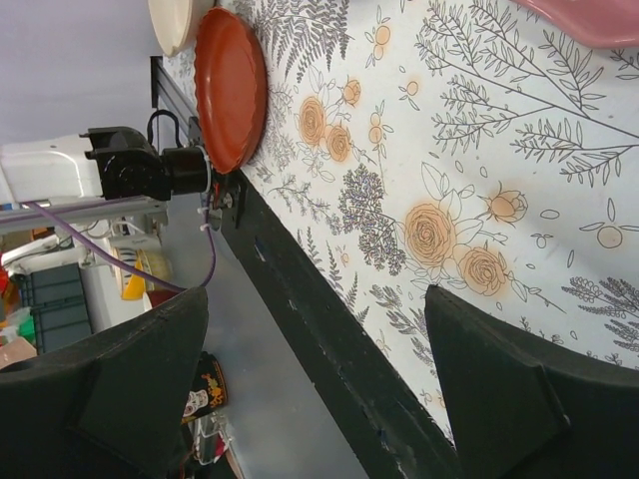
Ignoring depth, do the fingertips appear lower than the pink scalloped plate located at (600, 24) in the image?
Yes.
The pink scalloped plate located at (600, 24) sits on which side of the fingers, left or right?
Going by the photo, right.
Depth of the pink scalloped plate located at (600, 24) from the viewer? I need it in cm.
Depth: 13.4 cm.
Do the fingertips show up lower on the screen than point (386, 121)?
Yes.
